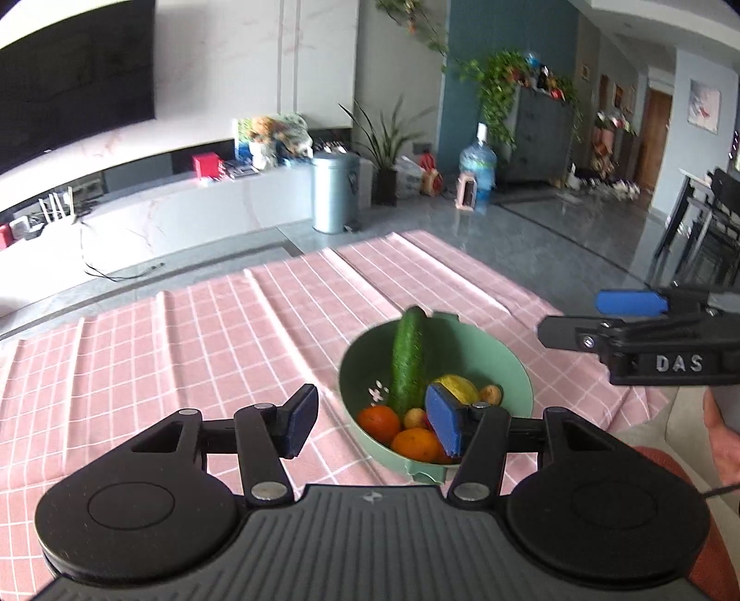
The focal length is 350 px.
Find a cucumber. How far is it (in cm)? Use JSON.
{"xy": [407, 362], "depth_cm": 35.0}
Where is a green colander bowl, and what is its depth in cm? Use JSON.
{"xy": [456, 347], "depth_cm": 40.4}
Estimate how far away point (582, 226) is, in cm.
228.9
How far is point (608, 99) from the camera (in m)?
3.45
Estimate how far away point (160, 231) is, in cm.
143.6
